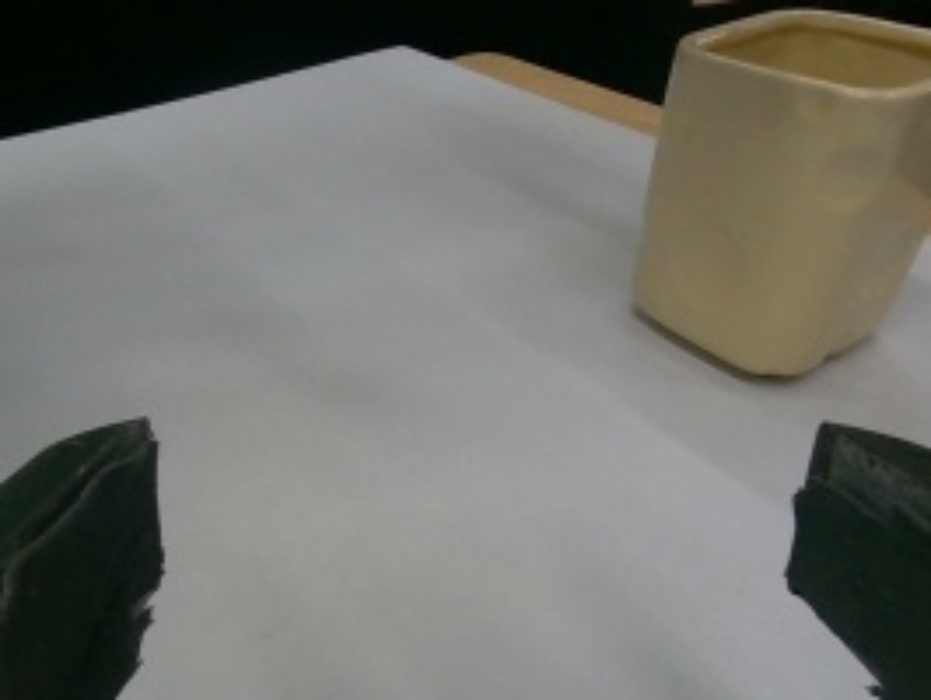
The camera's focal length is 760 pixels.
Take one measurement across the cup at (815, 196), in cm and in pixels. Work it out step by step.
True size ≈ 9.4 cm
Edges: (656, 164), (927, 219)
Size in pixels = √((927 - 656)² + (219 - 164)²) = 277 px
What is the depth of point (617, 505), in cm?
24.5
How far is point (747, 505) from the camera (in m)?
0.243
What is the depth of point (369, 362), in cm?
30.8
